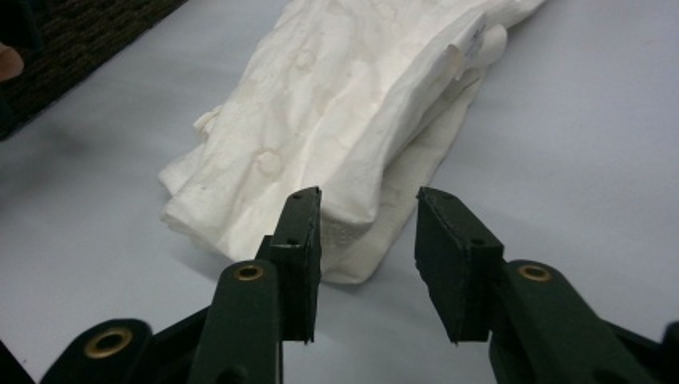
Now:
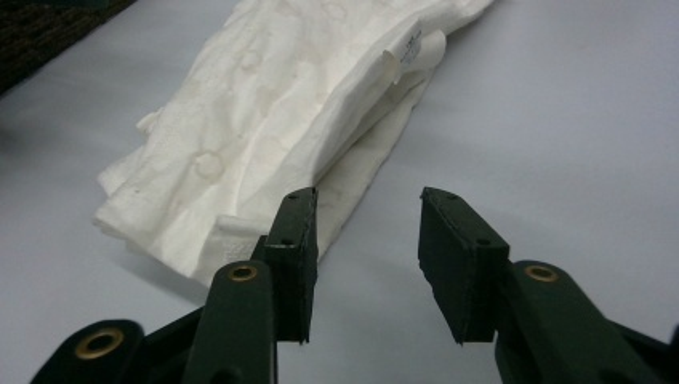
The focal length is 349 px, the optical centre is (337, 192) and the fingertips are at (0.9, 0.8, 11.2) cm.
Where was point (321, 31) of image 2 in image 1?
[372, 30]
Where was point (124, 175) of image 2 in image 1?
[185, 173]
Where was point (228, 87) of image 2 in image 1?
[283, 86]
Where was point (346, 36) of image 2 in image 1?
[397, 35]
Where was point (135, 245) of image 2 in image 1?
[202, 241]
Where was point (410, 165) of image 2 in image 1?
[469, 165]
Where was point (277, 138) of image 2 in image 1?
[336, 136]
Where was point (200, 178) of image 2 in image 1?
[263, 175]
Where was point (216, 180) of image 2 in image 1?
[277, 177]
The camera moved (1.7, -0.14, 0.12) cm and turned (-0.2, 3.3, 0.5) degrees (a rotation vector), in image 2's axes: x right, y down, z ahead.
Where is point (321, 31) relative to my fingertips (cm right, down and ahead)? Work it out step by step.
In image 1: (372, 30)
Lens distortion: small
Without the rotation = (372, 30) rotated by (0.2, -3.3, -0.5) degrees = (350, 29)
Disparity in x = 350 - 321 = 29 px
Pixels from centre = 350 - 337 = 13 px
Depth = (focal length · move right - pixels from centre · move ahead) / disparity = (349 · 1.7 - 13 · 0.12) / 29 = (593.3 - 1.56) / 29 = 591.74 / 29 = 20.4 cm
Right of the camera = (x - centre x) · depth / focal length = (321 - 337) · 20.4 / 349 = -0.9 cm
Down from the camera = (y - centre y) · depth / focal length = (31 - 192) · 20.4 / 349 = -9.4 cm
Offset = (right, down, depth) - fingertips = (-0.9, -9.4, 20.4) - (0.9, 0.8, 11.2) = (-1.8, -10.2, 9.2) cm
If I closed now, would that point be between the fingertips? no
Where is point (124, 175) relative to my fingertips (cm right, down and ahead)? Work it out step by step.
In image 1: (185, 173)
Lens distortion: small
Without the rotation = (185, 173) rotated by (0.2, -3.3, -0.5) degrees = (160, 173)
Disparity in x = 160 - 124 = 36 px
Pixels from centre = 160 - 337 = -177 px
Depth = (focal length · move right - pixels from centre · move ahead) / disparity = (349 · 1.7 - (-177) · 0.12) / 36 = (593.3 - (-21.24)) / 36 = 614.54 / 36 = 17.1 cm
Right of the camera ≈ -10.6 cm
Down from the camera ≈ -0.9 cm
Offset = (right, down, depth) - fingertips = (-10.6, -0.9, 17.1) - (0.9, 0.8, 11.2) = (-11.5, -1.7, 5.9) cm
If I closed now, would that point be between the fingertips? no
